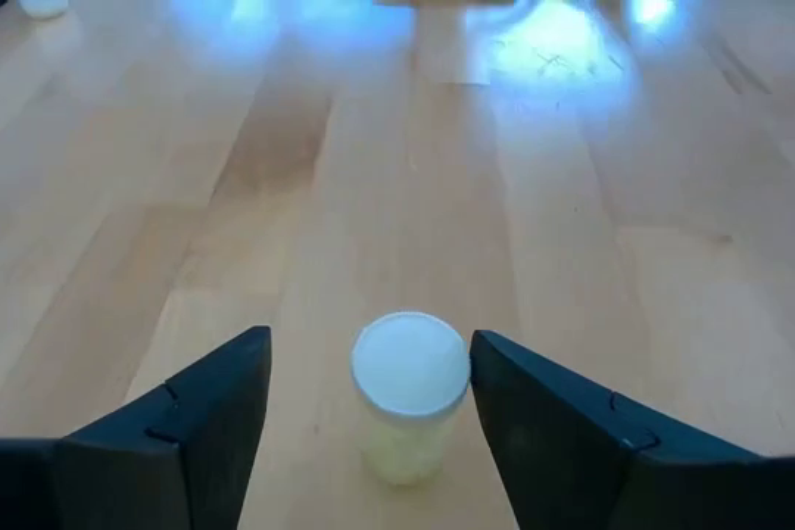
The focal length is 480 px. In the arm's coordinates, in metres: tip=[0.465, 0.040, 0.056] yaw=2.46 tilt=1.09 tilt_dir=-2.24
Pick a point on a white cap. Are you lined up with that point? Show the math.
White cap: pixel (408, 354)
Spot straight below the gripper: (373, 355)
Gap right in the picture ≈ 0.008 m
Gap up in the picture ≈ -0.001 m
Picture right, in the arm's axes = (cos(yaw), sin(yaw)) = (cos(2.46), sin(2.46)) = (-0.777, 0.630)
Picture up, in the arm's axes = (-sin(yaw), cos(yaw)) = (-0.630, -0.777)
Move = gap right * picture right + gap up * picture up = 0.008 * (-0.777, 0.630) + (-0.001) * (-0.630, -0.777) = (-0.006, 0.006) m
Target = tip + move = (0.465, 0.040) + (-0.006, 0.006) = (0.459, 0.046) m
Length of the move = sqrt((-0.006)^2 + 0.006^2) = 0.008 m
Lined up (within 0.02 m)? 0.008 < 0.02, so yes
